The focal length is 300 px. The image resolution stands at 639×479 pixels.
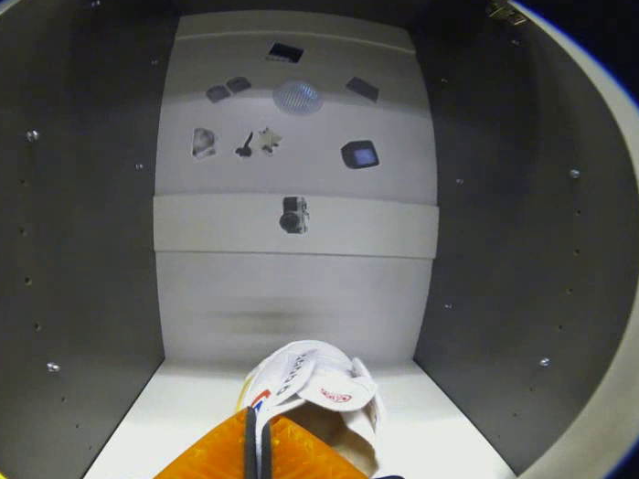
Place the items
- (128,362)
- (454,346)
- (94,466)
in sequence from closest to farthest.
(94,466)
(128,362)
(454,346)

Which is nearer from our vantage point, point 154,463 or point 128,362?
point 154,463

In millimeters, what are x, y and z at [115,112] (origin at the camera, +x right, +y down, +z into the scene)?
(-162, -136, 193)

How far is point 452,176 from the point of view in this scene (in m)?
0.331

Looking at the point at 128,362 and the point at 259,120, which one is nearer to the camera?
the point at 128,362

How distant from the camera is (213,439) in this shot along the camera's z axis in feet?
0.294

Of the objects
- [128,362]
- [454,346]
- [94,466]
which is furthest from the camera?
[454,346]

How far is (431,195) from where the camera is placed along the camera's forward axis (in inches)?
14.35

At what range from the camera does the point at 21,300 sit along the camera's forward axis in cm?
9.4

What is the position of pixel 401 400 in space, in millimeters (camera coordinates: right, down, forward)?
(100, 193, 274)

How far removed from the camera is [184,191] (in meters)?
0.310

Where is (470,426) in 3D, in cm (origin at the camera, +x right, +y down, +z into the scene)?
(16.8, 19.9, 21.7)

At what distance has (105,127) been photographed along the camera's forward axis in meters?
0.181

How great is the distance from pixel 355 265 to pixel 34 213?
0.317 metres

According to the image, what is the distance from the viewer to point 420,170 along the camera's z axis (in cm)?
36.0

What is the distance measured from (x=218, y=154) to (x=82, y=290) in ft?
0.733

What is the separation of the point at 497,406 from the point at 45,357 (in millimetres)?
350

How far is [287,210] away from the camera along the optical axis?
33.3 cm

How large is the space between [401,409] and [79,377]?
11.72 inches

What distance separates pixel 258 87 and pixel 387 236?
25.8cm

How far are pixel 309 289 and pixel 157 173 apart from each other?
236mm

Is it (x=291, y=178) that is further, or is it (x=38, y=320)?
(x=291, y=178)

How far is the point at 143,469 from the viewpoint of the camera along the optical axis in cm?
12.3
